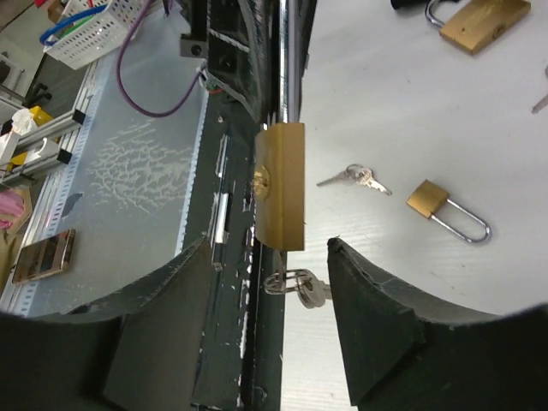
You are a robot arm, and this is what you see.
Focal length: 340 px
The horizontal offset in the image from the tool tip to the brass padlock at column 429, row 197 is 5.8 in to the right.
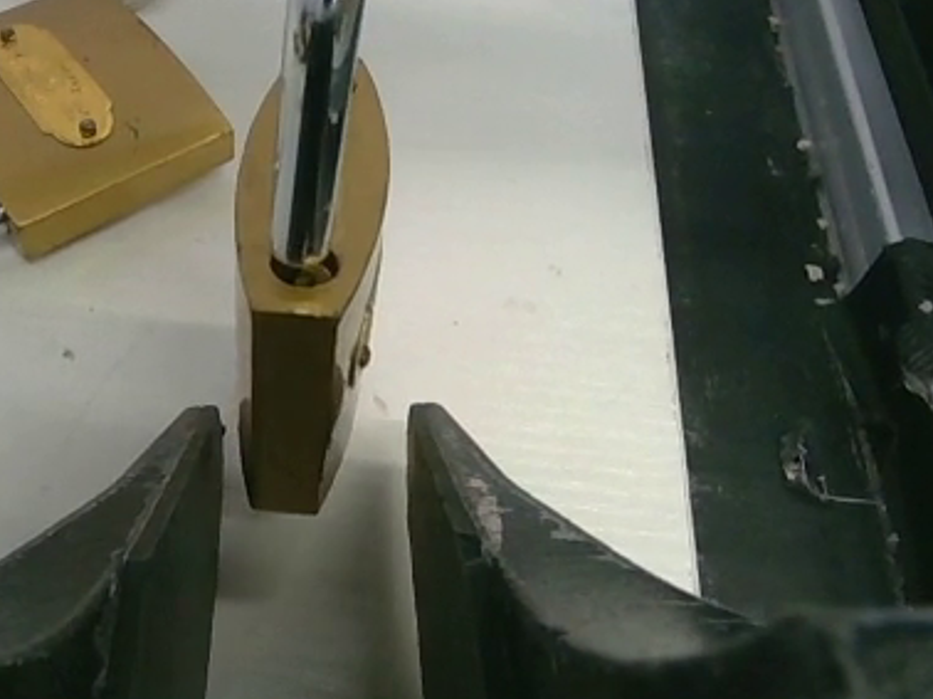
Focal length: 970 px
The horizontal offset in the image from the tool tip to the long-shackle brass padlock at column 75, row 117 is 1.7 in to the left.
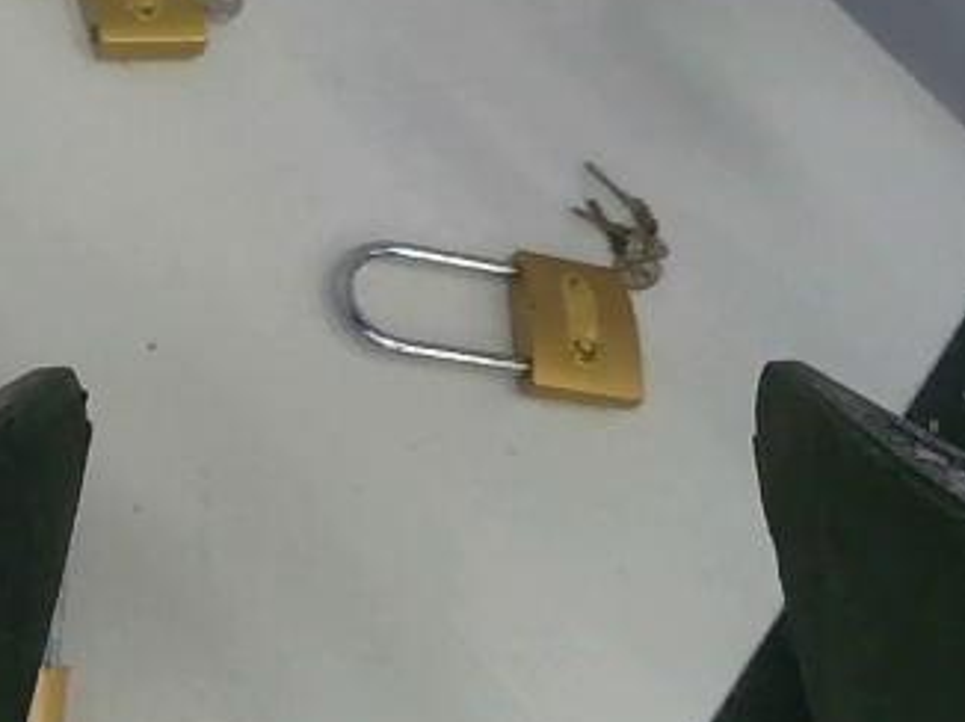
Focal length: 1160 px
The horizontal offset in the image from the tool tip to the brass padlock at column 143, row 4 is 3.9 in to the left.
